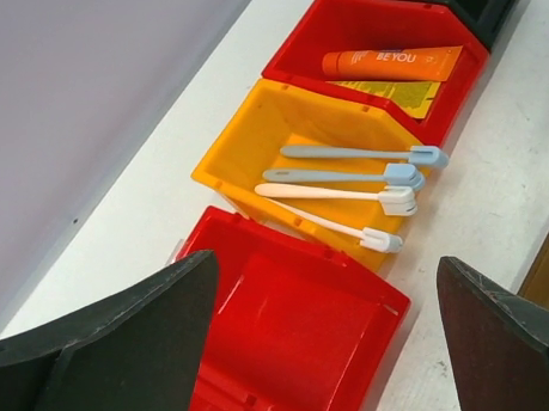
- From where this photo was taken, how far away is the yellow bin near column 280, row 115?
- 0.479 meters
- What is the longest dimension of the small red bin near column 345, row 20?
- 0.183 meters
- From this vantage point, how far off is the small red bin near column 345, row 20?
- 0.492 meters
